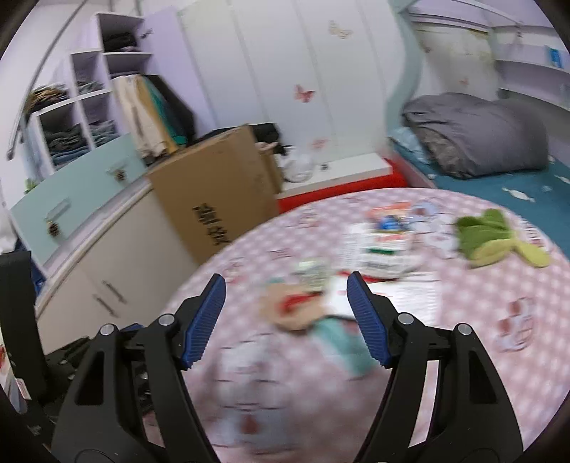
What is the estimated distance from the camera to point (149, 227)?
0.845 meters

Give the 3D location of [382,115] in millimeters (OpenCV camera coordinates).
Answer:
(632, -687, 1246)

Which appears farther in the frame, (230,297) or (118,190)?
(118,190)

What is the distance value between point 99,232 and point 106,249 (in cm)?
6.9

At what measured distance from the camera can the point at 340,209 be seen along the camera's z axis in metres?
0.352

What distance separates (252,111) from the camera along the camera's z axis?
4.323 ft

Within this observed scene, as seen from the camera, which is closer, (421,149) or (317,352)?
(317,352)

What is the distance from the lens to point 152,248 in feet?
2.756

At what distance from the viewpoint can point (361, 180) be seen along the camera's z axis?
3.864ft

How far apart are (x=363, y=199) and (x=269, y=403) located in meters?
0.322

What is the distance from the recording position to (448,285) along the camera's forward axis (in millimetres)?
173

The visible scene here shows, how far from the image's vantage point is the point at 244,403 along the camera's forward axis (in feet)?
0.459

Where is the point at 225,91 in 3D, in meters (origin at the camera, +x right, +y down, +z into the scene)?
(-0.403, -0.849, 1.242)

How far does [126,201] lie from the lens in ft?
2.602

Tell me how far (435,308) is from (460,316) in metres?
0.035

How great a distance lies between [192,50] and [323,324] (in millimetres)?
1666

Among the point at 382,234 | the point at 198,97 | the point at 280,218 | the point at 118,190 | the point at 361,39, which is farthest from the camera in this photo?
the point at 198,97

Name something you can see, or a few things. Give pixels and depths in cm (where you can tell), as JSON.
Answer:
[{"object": "crumpled tan wrapper", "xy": [290, 317], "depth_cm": 18.2}, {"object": "teal packet", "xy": [338, 338], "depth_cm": 17.4}, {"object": "limp green cloth", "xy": [495, 239]}]
